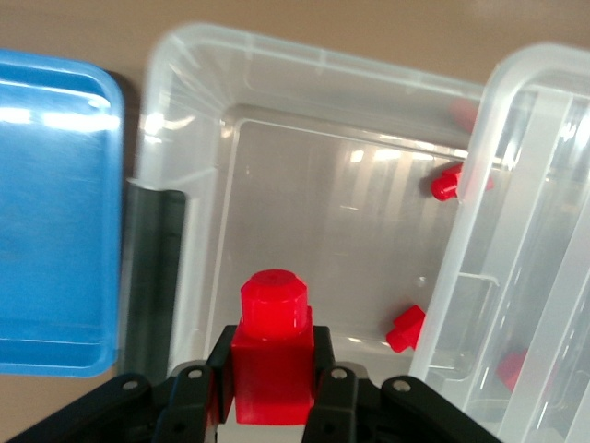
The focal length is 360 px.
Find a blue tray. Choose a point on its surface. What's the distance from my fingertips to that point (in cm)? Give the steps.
Where the fingertips would meet: pixel (275, 360), depth ≈ 16.4 cm
Blue tray: pixel (60, 105), depth ≈ 36.1 cm
Ahead = object depth − fingertip depth = 36.1 − 16.4 = 19.7 cm
Right of the fingertips ≈ -23.2 cm
Down from the fingertips ≈ -18.4 cm
Total distance = √(ahead² + right² + down²) = √(19.7² + (-23.2)² + (-18.4)²) = 35.6 cm
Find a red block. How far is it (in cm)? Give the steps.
Position in the image: (273, 339)
Edges: (272, 269), (272, 424)
Apparent size = 424 − 269 = 155 px
Physical size ≈ 6.0 cm
Depth = focal length × physical size ÷ apparent size = 360 × 6.0 ÷ 155 = 13.9 cm
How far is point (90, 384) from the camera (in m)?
0.430
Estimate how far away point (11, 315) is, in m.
0.402
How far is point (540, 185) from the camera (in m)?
0.238
